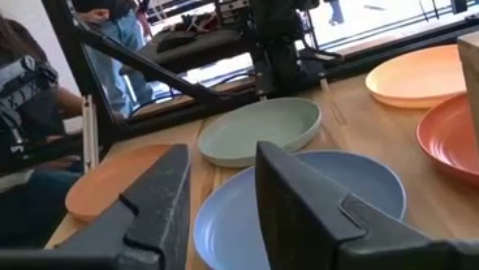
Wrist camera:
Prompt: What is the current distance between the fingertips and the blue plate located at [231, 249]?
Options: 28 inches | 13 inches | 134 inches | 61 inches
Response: 13 inches

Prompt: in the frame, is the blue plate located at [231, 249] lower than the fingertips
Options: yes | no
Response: yes

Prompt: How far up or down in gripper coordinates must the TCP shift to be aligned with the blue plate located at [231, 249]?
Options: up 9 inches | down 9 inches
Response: down 9 inches

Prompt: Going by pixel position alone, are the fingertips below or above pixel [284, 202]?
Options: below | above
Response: above

